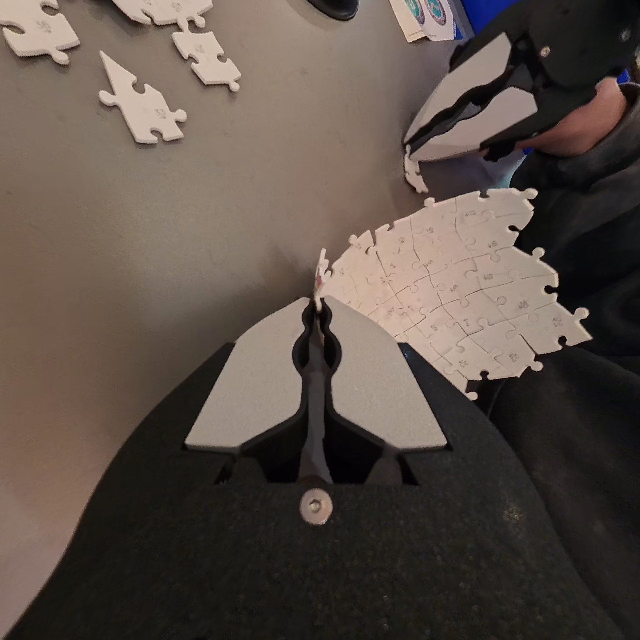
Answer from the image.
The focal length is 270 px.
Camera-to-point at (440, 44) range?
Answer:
32.1 centimeters.
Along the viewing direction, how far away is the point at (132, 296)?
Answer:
12.3 centimeters.
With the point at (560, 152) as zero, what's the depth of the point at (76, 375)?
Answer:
-15.2 centimeters.
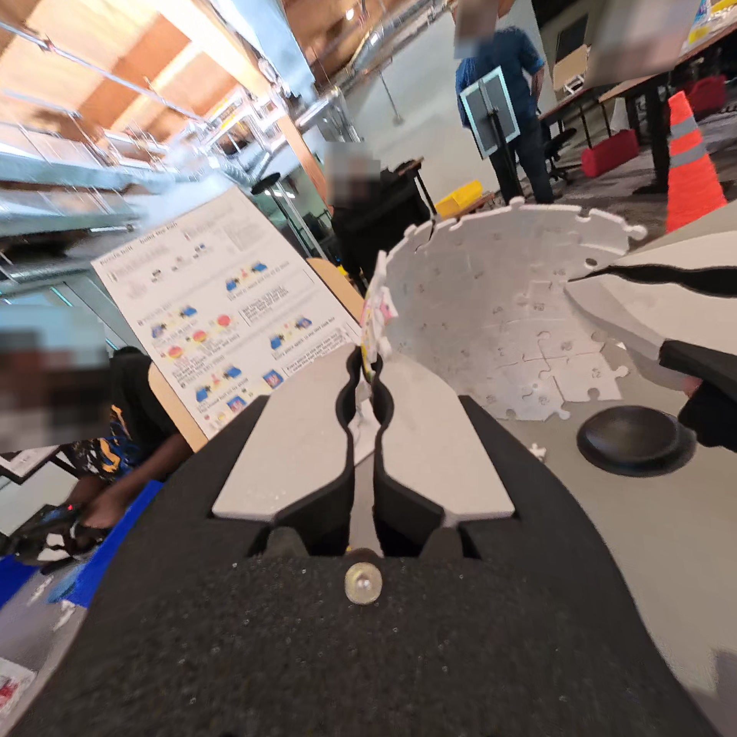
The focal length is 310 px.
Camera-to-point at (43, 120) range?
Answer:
310.3 centimeters.
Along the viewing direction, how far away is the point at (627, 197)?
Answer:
252.0 centimeters.
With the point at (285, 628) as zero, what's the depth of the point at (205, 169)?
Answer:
426.7 centimeters.
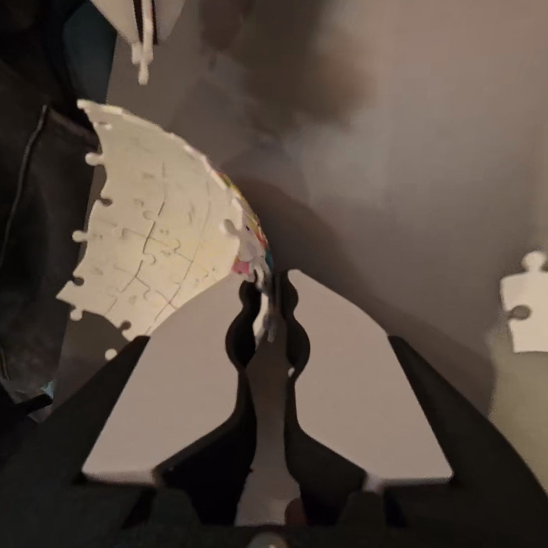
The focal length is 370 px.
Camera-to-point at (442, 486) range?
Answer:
5.9 centimeters.
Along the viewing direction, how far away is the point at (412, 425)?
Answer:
6.9 centimeters.
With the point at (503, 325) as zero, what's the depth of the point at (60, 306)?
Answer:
25.1 centimeters.
